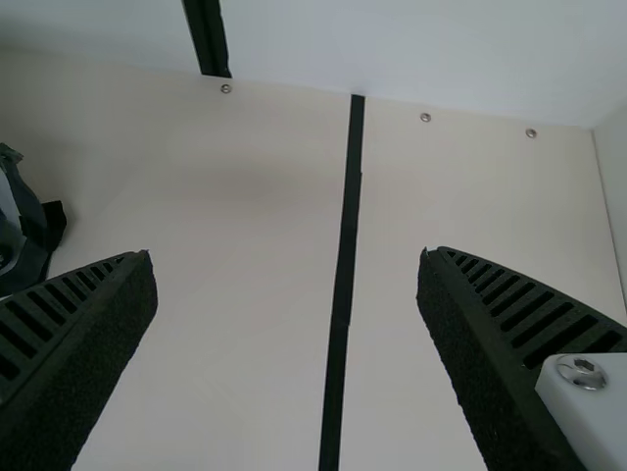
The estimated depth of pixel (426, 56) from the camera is 428 mm.
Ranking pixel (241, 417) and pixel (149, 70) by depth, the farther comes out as pixel (149, 70).
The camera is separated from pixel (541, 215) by 450 mm.
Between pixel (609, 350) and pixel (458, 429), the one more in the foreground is pixel (609, 350).
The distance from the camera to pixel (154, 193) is 423 mm.
